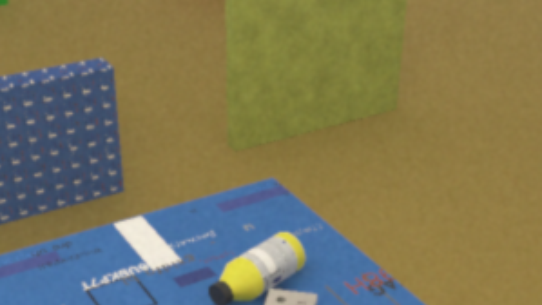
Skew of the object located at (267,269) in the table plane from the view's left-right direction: 48 degrees
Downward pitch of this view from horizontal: 28 degrees
